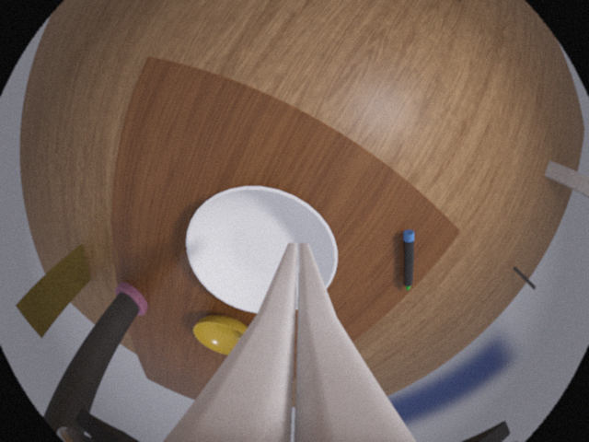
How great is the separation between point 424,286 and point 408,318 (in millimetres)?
443

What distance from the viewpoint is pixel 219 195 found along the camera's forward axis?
0.626 ft

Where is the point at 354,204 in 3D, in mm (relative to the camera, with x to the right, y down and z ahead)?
(74, -20, 236)

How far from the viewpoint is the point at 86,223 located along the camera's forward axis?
121.6 centimetres

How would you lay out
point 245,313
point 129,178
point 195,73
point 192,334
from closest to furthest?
point 195,73 → point 129,178 → point 245,313 → point 192,334

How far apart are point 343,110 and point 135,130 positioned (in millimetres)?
979

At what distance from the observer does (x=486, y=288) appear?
154.9cm

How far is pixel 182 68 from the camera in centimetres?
16.3

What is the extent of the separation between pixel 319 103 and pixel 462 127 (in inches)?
39.09

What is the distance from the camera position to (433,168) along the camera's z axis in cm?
101.9

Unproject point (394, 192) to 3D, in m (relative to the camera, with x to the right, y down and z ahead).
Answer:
(0.127, -0.036, 0.228)

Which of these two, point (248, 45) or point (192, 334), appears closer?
point (192, 334)

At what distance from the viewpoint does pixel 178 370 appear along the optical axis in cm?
51.4

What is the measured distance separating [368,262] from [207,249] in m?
0.227

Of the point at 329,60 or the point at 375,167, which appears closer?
the point at 375,167

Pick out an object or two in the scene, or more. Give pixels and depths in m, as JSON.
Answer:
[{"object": "marker", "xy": [409, 258], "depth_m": 0.252}, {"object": "bowl", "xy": [254, 242], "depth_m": 0.255}]

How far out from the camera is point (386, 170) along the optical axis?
217mm

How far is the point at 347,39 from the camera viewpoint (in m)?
0.728
